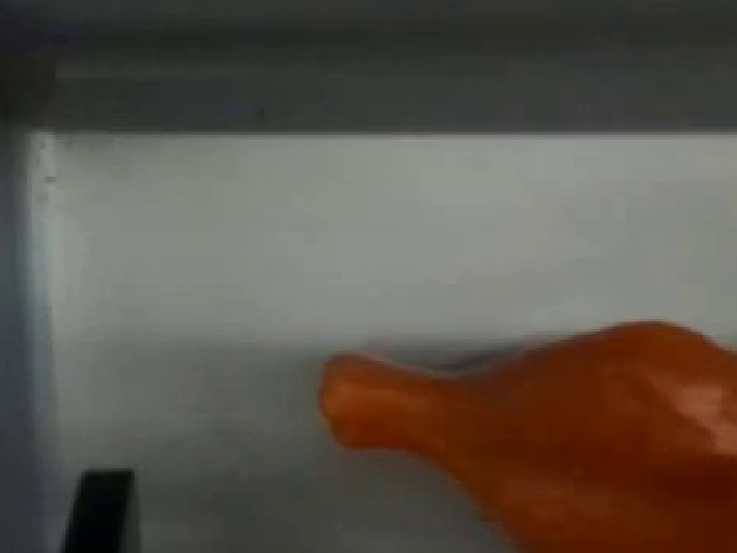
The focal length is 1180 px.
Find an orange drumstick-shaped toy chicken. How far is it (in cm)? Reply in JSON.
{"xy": [620, 440], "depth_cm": 16.6}
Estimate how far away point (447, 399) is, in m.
0.175
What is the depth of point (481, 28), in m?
0.173
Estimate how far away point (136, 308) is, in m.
0.213
